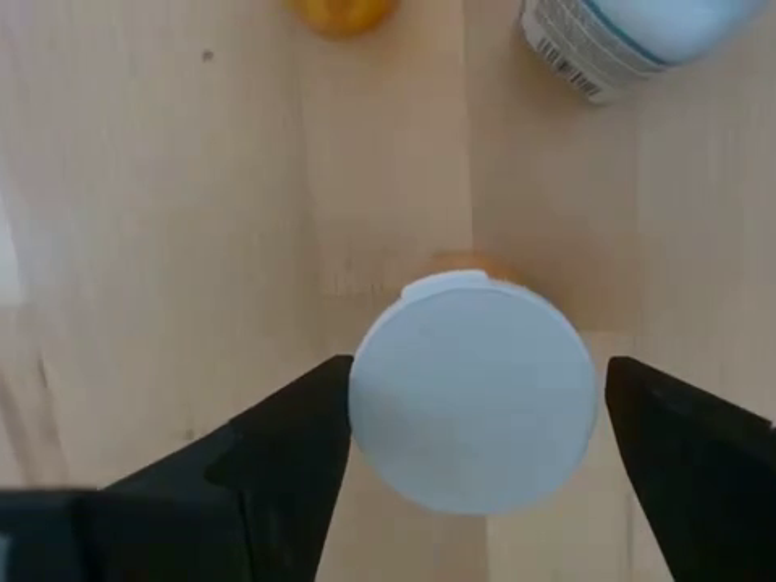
> From the tips of the fingers, how far is it to the label @ (623,42) in centimetres?
7.0
